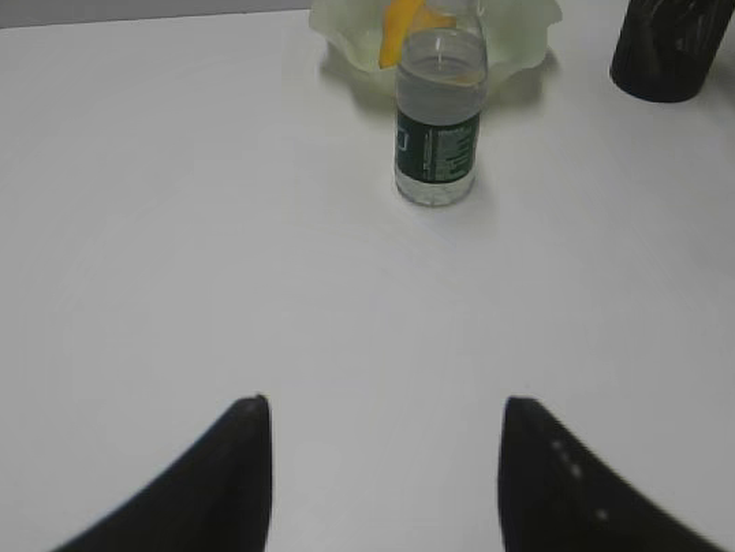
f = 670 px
<question>Please find the distance between the bottle near 443,64 and the gripper's fingertips. In mm, please. Answer in JSON.</question>
<answer>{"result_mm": 335}</answer>
